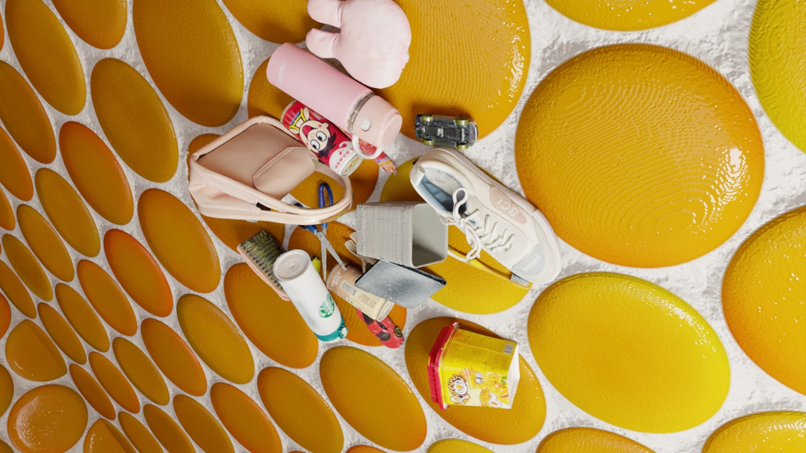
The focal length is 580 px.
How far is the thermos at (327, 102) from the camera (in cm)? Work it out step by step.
Opposite edges: (275, 49), (392, 143)
Real size across the view ≈ 20.9 cm
Size in pixels = √((392 - 275)² + (143 - 49)²) = 150 px
Depth = focal length · real size / size in pixels = 580 · 20.9 / 150 = 80.8 cm
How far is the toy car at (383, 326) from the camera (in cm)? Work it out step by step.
Opposite edges: (357, 308), (396, 348)
Real size across the view ≈ 10.1 cm
Size in pixels = √((396 - 357)² + (348 - 308)²) = 56 px
Depth = focal length · real size / size in pixels = 580 · 10.1 / 56 = 104.6 cm
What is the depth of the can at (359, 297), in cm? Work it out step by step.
Opposite edges: (330, 271), (389, 312)
Real size across the view ≈ 12.6 cm
Size in pixels = √((389 - 330)² + (312 - 271)²) = 72 px
Depth = focal length · real size / size in pixels = 580 · 12.6 / 72 = 101.5 cm
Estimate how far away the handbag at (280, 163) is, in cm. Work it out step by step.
Opposite edges: (189, 168), (350, 181)
Real size across the view ≈ 25.1 cm
Size in pixels = √((350 - 189)² + (181 - 168)²) = 162 px
Depth = focal length · real size / size in pixels = 580 · 25.1 / 162 = 89.9 cm
